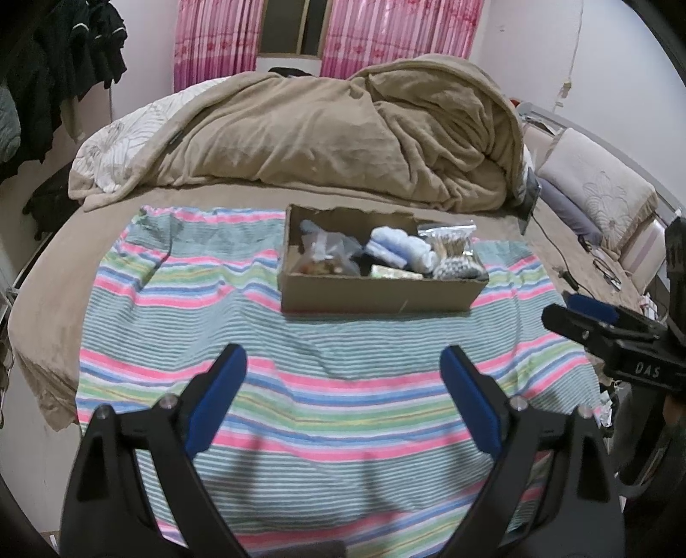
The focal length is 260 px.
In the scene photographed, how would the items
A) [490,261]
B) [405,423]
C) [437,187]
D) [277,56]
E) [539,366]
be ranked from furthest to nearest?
1. [277,56]
2. [437,187]
3. [490,261]
4. [539,366]
5. [405,423]

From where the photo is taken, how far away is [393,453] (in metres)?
0.224

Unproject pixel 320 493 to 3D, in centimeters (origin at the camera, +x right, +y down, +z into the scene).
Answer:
(-1.7, 17.7, 16.2)

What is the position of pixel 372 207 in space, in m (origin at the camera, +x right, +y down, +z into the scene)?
(0.068, -0.151, 0.550)

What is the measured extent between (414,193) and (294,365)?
18.86 inches

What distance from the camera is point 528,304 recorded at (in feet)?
1.280

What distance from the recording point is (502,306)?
347 millimetres

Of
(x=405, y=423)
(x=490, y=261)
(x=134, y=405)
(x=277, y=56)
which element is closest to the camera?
(x=134, y=405)

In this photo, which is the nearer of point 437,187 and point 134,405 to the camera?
point 134,405

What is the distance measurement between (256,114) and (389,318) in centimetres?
53.2

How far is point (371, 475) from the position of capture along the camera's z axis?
0.669ft

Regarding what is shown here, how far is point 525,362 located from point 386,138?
1.663 ft

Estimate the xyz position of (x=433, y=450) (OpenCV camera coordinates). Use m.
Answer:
(0.102, 0.191, 0.234)

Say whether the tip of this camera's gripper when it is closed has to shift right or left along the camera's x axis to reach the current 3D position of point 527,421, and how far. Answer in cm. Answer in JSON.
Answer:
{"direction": "right", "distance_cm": 5.9}

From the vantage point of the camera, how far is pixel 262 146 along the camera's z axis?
473mm

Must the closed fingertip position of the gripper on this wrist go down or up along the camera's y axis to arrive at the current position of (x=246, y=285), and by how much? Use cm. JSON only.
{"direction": "up", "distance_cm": 2.5}

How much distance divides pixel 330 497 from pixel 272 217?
1.210ft

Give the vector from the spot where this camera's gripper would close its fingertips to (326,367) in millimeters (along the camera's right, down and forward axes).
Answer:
(-16, 58, 131)

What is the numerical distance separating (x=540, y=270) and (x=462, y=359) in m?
0.494

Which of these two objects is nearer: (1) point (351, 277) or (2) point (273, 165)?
(1) point (351, 277)

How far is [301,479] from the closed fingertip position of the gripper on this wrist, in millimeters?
133

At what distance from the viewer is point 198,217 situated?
368mm

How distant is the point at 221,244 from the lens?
365 millimetres

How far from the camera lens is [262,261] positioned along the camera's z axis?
1.086ft

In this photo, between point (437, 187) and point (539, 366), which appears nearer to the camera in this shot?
point (539, 366)

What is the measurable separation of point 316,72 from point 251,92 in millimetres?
2286

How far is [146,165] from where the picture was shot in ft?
1.390
